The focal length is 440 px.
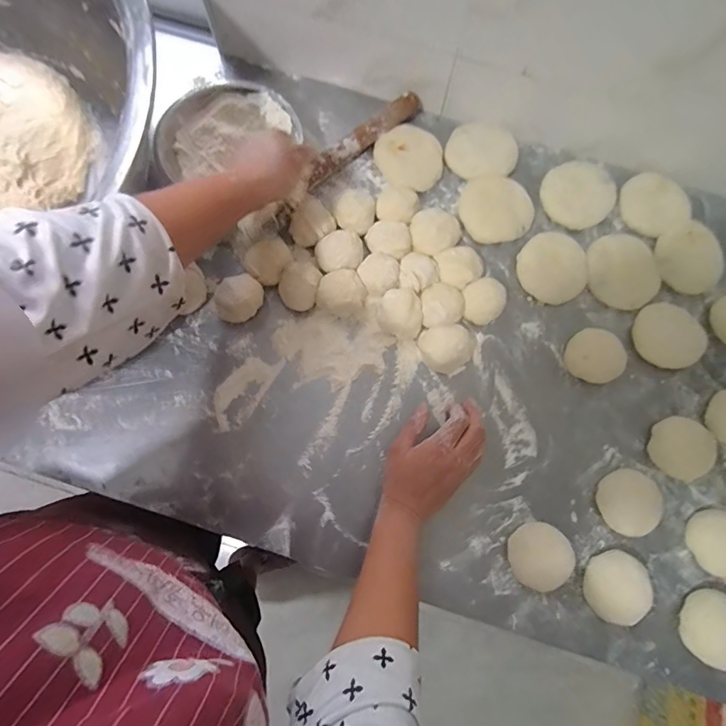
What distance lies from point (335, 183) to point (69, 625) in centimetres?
53.9

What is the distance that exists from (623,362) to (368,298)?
31.0 cm

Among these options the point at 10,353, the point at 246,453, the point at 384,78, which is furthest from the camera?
the point at 384,78

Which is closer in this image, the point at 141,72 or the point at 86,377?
the point at 86,377

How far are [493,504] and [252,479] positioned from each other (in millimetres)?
274

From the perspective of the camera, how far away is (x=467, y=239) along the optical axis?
0.565 metres

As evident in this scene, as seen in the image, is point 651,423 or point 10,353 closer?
point 10,353

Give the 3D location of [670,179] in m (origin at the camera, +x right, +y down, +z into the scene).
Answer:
(0.408, -0.244, 0.584)

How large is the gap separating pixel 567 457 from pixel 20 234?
0.542 metres

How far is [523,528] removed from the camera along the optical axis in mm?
481

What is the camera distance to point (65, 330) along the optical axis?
10.71 inches

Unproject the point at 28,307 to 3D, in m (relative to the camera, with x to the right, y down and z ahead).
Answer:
(-0.193, -0.032, 0.254)

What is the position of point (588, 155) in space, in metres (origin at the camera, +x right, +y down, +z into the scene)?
(0.307, -0.283, 0.599)

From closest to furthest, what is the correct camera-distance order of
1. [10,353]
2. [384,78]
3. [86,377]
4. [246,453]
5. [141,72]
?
[10,353] → [86,377] → [141,72] → [246,453] → [384,78]

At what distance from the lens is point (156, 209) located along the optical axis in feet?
1.139

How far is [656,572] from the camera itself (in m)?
0.480

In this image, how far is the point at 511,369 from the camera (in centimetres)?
53.2

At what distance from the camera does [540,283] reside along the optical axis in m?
0.549

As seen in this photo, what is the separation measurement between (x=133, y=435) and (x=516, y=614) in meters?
0.469

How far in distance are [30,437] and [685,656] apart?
752 millimetres

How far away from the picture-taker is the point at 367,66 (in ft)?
1.898

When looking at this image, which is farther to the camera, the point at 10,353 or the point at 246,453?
the point at 246,453

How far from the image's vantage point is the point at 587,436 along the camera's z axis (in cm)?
51.8
